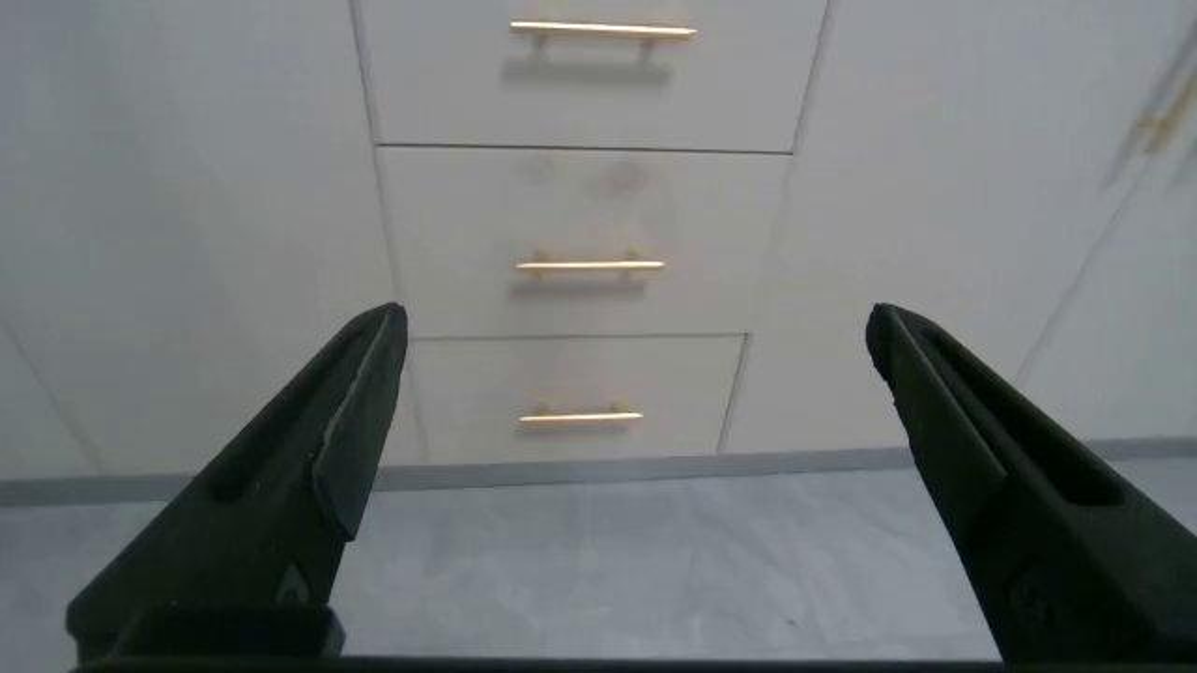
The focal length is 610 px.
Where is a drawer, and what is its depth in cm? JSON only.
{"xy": [475, 85], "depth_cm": 50.5}
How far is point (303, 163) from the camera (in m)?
0.532
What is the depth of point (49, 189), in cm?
53.2
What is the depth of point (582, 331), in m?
0.669
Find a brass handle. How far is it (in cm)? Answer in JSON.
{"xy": [547, 28], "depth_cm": 48.1}
